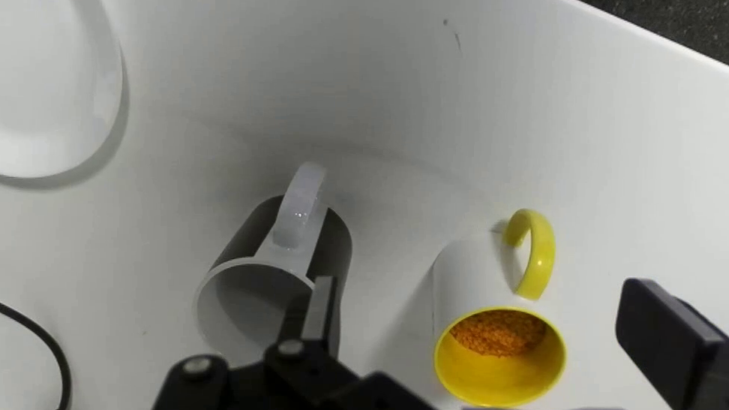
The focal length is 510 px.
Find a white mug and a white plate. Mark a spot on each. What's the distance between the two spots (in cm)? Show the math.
White mug: pixel (291, 245), depth ≈ 30.7 cm
White plate: pixel (14, 76), depth ≈ 35.3 cm
Offset in the image plane ≈ 22.8 cm
Depth offset = 35.3 - 30.7 = 4.6 cm
Straight-line distance = sqrt(offset in the image plane^2 + depth offset^2) = sqrt(22.8^2 + 4.6^2) = 23.3 cm
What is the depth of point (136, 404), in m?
0.497
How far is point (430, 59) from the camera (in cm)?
32.7
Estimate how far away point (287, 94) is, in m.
0.345
